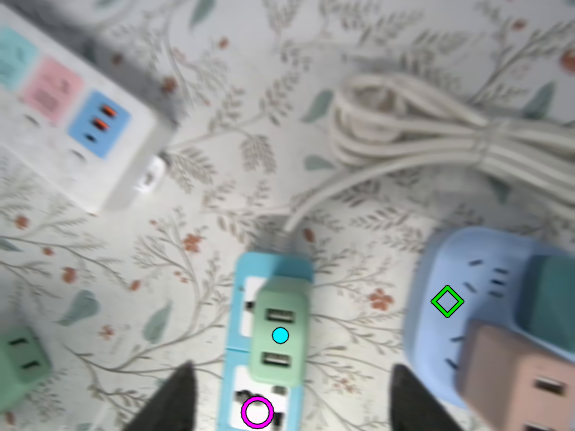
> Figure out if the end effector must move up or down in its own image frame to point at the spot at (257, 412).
down
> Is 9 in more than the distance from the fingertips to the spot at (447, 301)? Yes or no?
yes
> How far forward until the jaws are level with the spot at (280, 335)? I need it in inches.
1.4 in
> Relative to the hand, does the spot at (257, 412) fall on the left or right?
left
